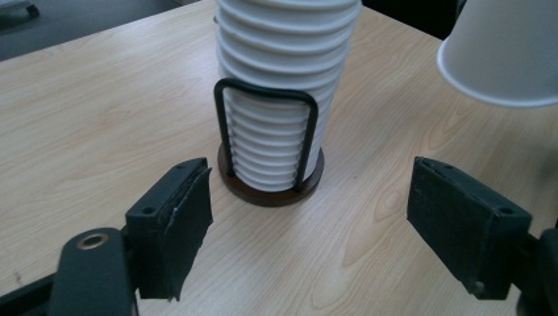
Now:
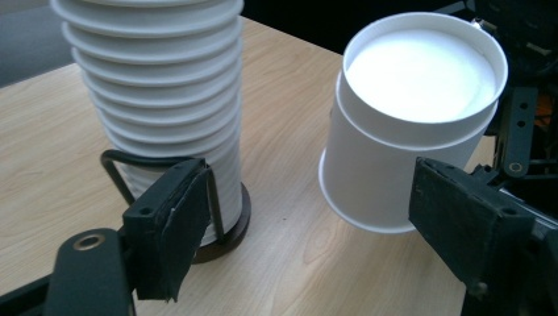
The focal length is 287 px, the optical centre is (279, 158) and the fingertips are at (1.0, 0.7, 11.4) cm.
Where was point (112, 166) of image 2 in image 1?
[221, 96]
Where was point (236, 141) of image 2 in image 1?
[336, 86]
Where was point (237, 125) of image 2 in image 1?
[341, 70]
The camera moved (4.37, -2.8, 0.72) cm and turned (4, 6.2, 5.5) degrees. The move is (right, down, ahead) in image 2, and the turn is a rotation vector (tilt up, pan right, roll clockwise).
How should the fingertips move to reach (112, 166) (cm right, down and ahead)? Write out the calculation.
Same point in image 1: (221, 96)
Lens distortion: small
Without the rotation = (221, 96) rotated by (-4, -6.2, -5.5) degrees = (184, 123)
Parallax in x = 184 - 112 = 72 px
Pixels from centre = 184 - 279 = -95 px
Depth = (focal length * move right - pixels from centre * move ahead) / parallax = (287 * 4.37 - (-95) * 0.72) / 72 = (1254.19 - (-68.4)) / 72 = 1322.59 / 72 = 18.4 cm
Right of the camera = (x - centre x) * depth / focal length = (112 - 279) * 18.4 / 287 = -10.7 cm
Down from the camera = (y - centre y) * depth / focal length = (166 - 158) * 18.4 / 287 = 0.5 cm
From the fingertips = (right, down, depth) - fingertips = (-10.7, 0.5, 18.4) - (1.0, 0.7, 11.4) = (-11.7, -0.2, 7.0) cm
Would the fingertips close on that exact spot? no
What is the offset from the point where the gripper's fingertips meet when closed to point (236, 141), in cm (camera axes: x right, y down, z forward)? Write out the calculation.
Same point in image 1: (336, 86)
Lens distortion: small
Without the rotation = (336, 86) rotated by (-4, -6.2, -5.5) degrees = (298, 104)
Parallax in x = 298 - 236 = 62 px
Pixels from centre = 298 - 279 = 19 px
Depth = (focal length * move right - pixels from centre * move ahead) / parallax = (287 * 4.37 - 19 * 0.72) / 62 = (1254.19 - 13.68) / 62 = 1240.51 / 62 = 20.0 cm
Right of the camera = (x - centre x) * depth / focal length = (236 - 279) * 20.0 / 287 = -3.0 cm
Down from the camera = (y - centre y) * depth / focal length = (141 - 158) * 20.0 / 287 = -1.2 cm
From the fingertips = (right, down, depth) - fingertips = (-3.0, -1.2, 20.0) - (1.0, 0.7, 11.4) = (-4.0, -1.9, 8.6) cm
Would the fingertips close on that exact spot? no
